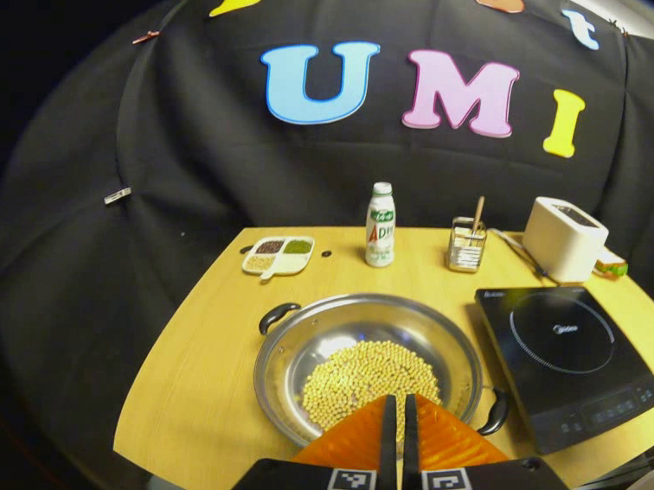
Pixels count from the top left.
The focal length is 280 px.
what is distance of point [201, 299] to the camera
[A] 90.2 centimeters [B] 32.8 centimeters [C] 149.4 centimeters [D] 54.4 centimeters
D
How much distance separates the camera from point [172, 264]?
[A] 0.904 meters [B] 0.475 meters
A
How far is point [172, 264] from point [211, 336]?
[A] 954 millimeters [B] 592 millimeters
B
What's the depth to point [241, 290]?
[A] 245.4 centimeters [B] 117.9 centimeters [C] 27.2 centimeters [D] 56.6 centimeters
D
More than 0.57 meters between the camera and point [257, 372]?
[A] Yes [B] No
B
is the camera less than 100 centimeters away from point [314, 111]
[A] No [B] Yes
B
